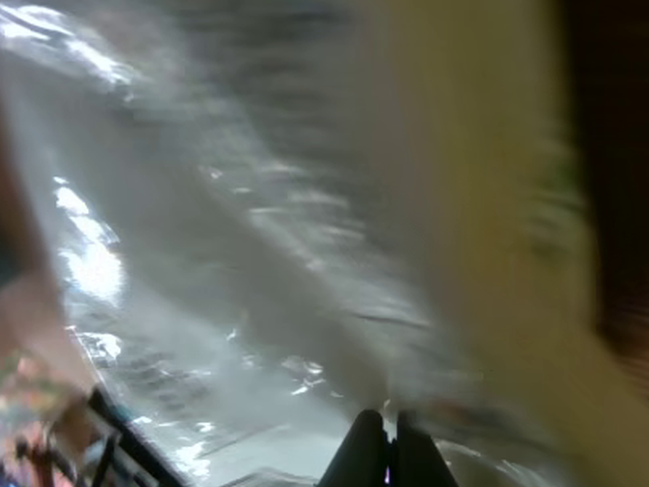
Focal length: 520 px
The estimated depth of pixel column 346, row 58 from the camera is 9 cm.
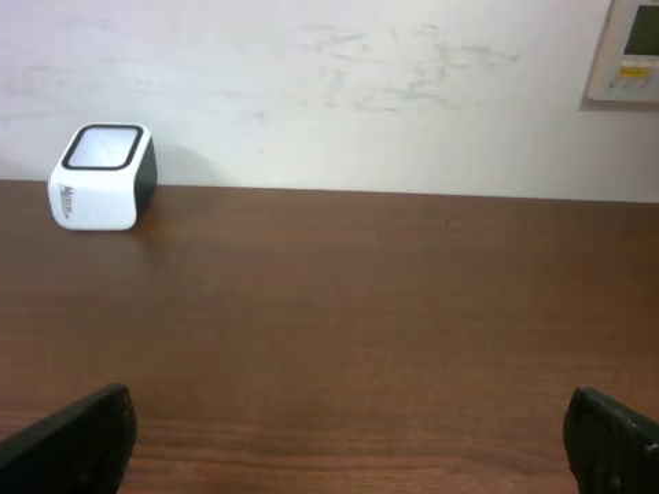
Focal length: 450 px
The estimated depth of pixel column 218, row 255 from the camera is 47 cm.
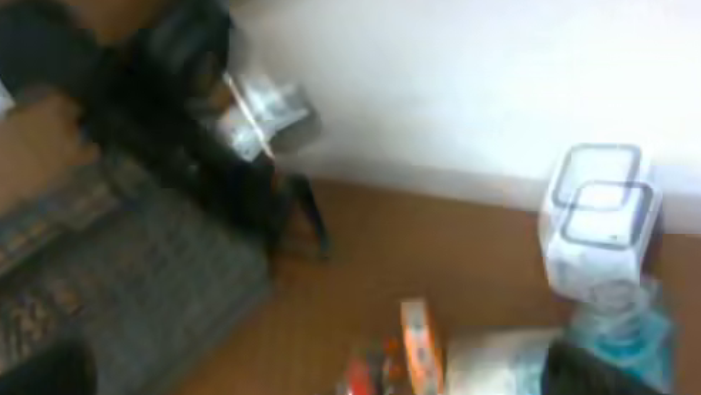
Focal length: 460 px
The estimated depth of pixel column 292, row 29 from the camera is 81 cm.
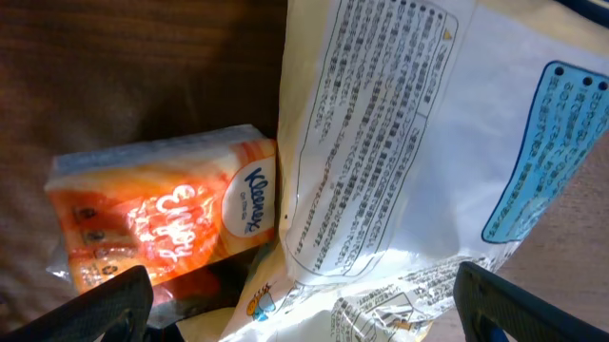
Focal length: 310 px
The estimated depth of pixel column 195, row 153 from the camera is 11 cm.
